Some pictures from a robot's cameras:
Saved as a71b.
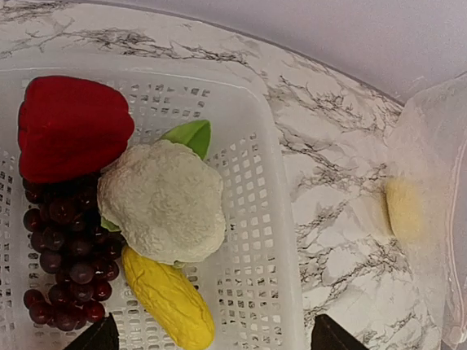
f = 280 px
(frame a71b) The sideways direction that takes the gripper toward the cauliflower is left.
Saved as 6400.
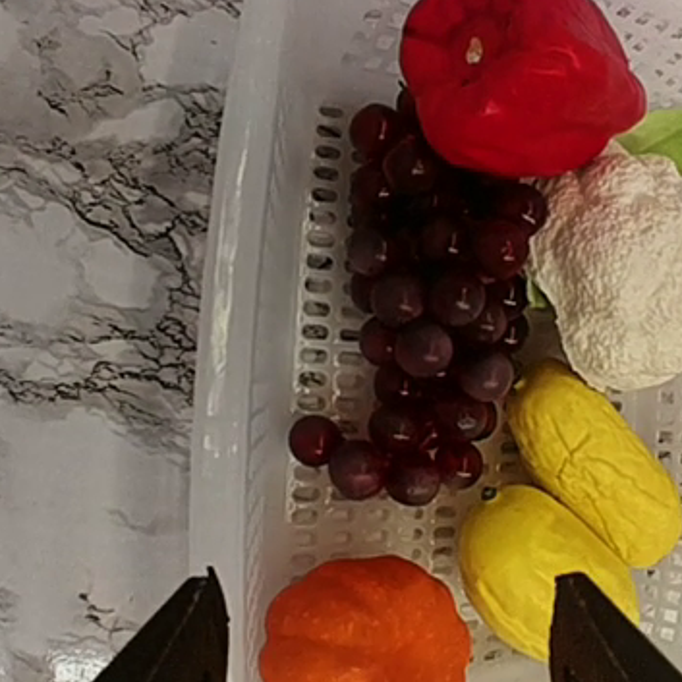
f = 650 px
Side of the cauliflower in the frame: right.
